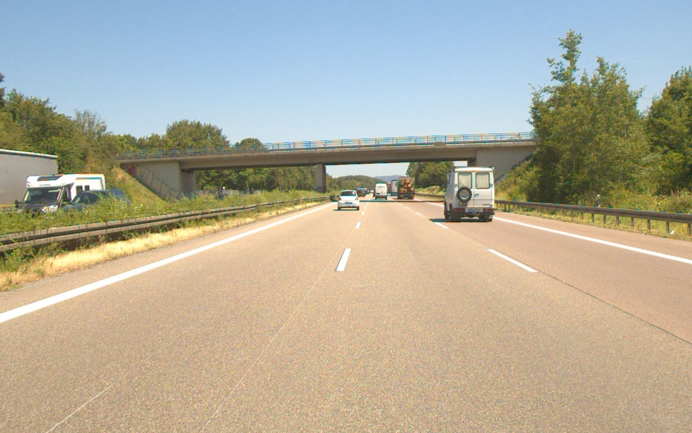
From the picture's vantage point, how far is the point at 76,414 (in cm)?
564

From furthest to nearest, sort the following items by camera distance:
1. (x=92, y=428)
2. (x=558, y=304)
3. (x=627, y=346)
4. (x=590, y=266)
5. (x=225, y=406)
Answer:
(x=590, y=266) > (x=558, y=304) > (x=627, y=346) > (x=225, y=406) > (x=92, y=428)

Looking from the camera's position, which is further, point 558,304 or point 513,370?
point 558,304

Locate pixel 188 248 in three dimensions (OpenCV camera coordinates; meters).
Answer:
(-4.20, 0.81, 21.67)

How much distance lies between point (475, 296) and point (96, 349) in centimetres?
563

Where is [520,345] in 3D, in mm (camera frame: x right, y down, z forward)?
(1712, 1208, 7849)

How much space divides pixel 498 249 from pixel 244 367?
14356 millimetres

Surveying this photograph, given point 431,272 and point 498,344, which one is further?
point 431,272

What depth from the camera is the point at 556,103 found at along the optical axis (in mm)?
56256

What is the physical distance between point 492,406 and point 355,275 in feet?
29.7

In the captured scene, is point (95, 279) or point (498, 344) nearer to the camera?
point (498, 344)

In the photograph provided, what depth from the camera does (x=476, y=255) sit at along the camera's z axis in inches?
738

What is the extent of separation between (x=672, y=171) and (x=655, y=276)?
4218 centimetres

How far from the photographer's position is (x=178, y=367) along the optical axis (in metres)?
7.06

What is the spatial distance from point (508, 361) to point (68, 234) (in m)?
13.9

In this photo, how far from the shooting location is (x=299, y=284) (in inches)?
520

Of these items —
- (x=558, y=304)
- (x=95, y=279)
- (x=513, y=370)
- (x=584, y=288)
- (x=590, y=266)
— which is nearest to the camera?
(x=513, y=370)

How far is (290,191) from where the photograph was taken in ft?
245

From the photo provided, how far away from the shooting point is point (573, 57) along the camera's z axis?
56743 millimetres

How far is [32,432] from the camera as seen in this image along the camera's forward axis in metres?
5.30

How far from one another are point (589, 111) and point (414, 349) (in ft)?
161

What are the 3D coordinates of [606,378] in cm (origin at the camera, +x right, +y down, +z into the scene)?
(215, 127, 656)

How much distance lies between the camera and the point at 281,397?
605 centimetres
